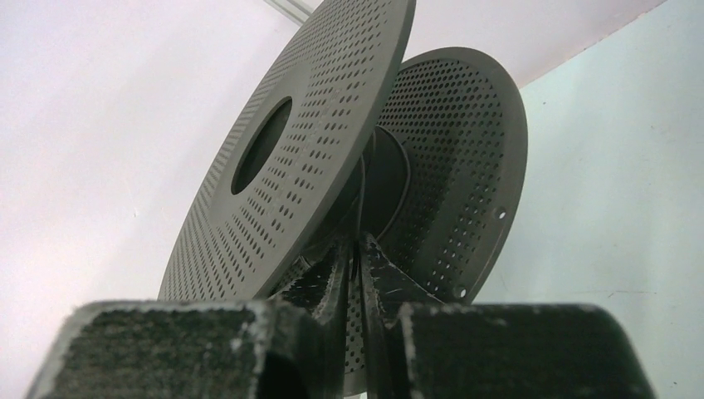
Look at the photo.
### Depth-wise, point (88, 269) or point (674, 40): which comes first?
point (674, 40)

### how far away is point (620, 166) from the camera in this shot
37.6 cm

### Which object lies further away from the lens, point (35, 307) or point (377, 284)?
point (35, 307)

